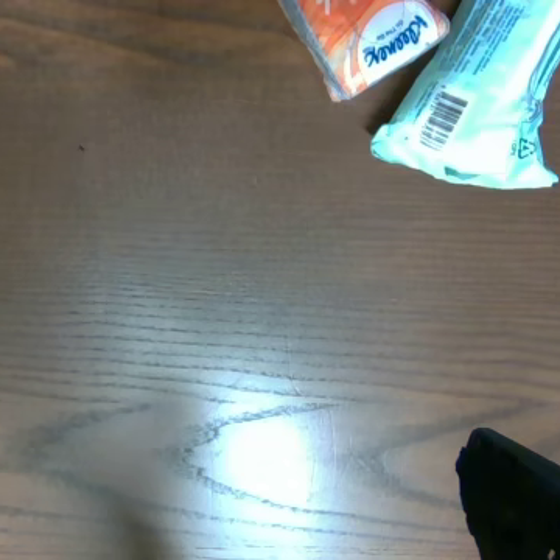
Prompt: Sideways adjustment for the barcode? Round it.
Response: Estimate: 10 cm to the right.

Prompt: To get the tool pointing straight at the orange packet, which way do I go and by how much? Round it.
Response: Move 6 cm to the right and 7 cm up to align with the orange packet.

